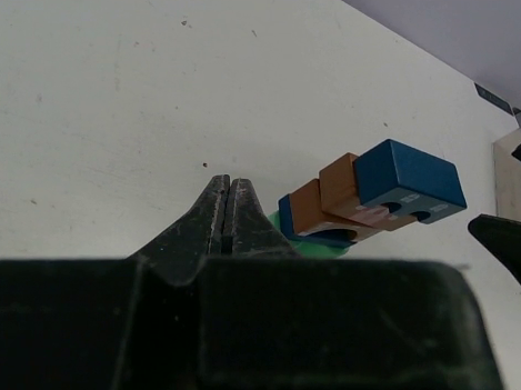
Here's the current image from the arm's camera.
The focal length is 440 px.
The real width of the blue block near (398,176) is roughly 4.0cm.
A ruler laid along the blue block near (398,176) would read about 6.6cm.
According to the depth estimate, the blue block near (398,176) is 22.9cm from the camera.
